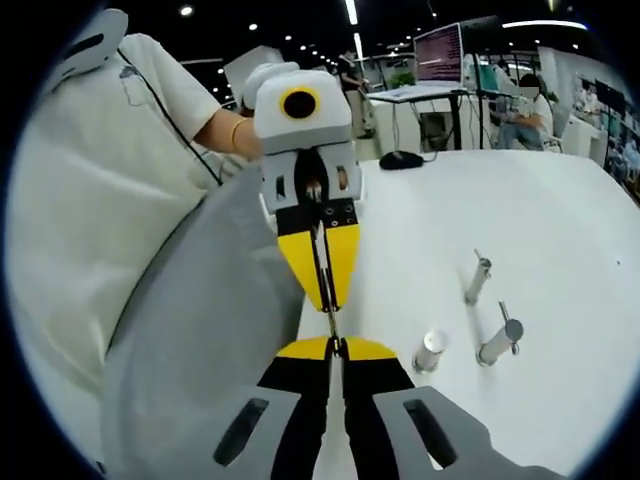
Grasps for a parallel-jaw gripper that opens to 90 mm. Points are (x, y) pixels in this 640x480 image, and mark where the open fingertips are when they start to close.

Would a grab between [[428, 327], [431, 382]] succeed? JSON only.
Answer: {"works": true}

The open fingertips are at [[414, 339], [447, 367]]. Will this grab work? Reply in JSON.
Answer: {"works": true}

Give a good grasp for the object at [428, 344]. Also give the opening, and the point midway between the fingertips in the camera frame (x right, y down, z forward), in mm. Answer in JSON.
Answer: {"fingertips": [[408, 345], [450, 361]], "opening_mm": 40, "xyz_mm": [81, 89, 143]}

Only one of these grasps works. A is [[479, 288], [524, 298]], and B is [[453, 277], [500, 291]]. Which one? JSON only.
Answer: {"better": "B", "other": "finger_hits_object"}

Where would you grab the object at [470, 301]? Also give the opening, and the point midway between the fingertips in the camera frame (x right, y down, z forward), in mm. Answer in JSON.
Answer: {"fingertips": [[459, 289], [492, 273]], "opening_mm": 47, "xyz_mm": [149, 37, 176]}

